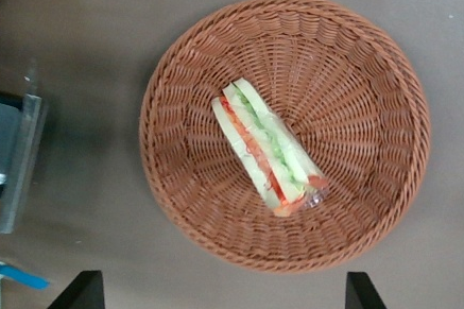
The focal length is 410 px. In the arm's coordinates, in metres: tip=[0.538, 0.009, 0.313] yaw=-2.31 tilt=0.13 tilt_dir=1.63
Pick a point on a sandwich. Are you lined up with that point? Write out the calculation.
Sandwich: pixel (267, 146)
Where the gripper would land: (265, 139)
Offset right in the picture ≈ 0.001 m
Offset up in the picture ≈ -0.006 m
Picture right, in the arm's axes = (cos(yaw), sin(yaw)) = (cos(-2.31), sin(-2.31)) = (-0.674, -0.739)
Picture up, in the arm's axes = (-sin(yaw), cos(yaw)) = (0.739, -0.674)
Move = offset right × picture right + offset up × picture up = 0.001 × (-0.674, -0.739) + (-0.006) × (0.739, -0.674) = (-0.005, 0.003) m
Target = tip + move = (0.538, 0.009) + (-0.005, 0.003) = (0.533, 0.012) m
Length of the move = √((-0.005)² + 0.003²) = 0.006 m
Lined up (within 0.02 m)? 0.006 < 0.02, so yes
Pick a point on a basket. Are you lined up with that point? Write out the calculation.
Basket: pixel (374, 87)
Where the gripper would land: (265, 139)
Offset right in the picture ≈ 0.110 m
Offset up in the picture ≈ 0.040 m
Picture right, in the arm's axes = (cos(yaw), sin(yaw)) = (cos(-2.31), sin(-2.31)) = (-0.674, -0.739)
Picture up, in the arm's axes = (-sin(yaw), cos(yaw)) = (0.739, -0.674)
Move = offset right × picture right + offset up × picture up = 0.110 × (-0.674, -0.739) + 0.040 × (0.739, -0.674) = (-0.045, -0.108) m
Target = tip + move = (0.538, 0.009) + (-0.045, -0.108) = (0.493, -0.099) m
Length of the move = √((-0.045)² + (-0.108)²) = 0.117 m
Lined up (within 0.02 m)? 0.117 ≥ 0.02, so no
